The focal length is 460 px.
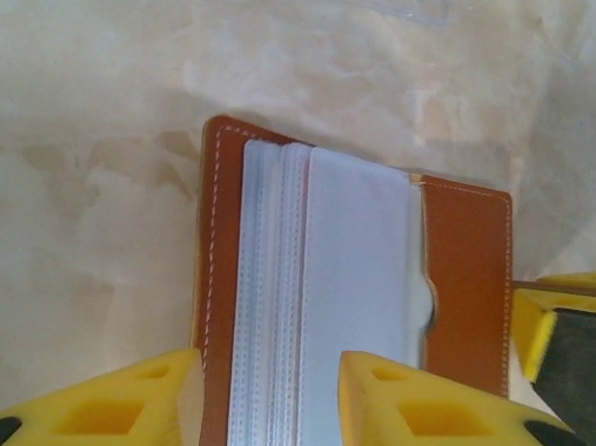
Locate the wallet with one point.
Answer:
(355, 259)

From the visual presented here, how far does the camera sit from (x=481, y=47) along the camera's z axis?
23.0 cm

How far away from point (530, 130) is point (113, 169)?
22.1 cm

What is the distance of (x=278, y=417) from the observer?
0.454ft

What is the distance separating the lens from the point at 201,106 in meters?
0.139

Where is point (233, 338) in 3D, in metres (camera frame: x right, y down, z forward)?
(-0.019, 0.034, 0.135)

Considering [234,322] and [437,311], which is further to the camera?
[437,311]

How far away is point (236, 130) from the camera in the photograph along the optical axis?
0.468 ft

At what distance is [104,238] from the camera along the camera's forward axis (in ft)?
0.393

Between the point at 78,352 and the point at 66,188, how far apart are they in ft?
0.138

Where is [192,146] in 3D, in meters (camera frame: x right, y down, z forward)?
(-0.032, -0.023, 0.136)

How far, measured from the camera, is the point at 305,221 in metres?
0.144

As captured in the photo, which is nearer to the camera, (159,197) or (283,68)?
(159,197)

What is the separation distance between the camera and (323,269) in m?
0.148

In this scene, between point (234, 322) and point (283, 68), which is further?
point (283, 68)

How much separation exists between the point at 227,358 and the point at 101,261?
1.77 inches

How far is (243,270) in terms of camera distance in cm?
13.7

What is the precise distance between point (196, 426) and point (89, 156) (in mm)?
73
